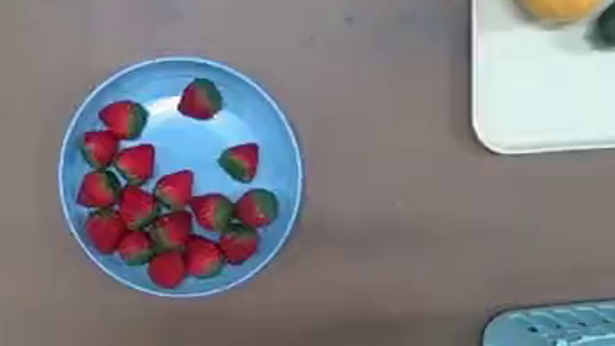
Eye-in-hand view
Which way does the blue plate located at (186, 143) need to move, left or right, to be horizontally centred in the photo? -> right
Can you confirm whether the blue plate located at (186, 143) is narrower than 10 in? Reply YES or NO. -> YES
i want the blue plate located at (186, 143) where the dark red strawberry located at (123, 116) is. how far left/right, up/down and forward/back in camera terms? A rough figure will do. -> left: 2 in, up: 1 in and back: 1 in
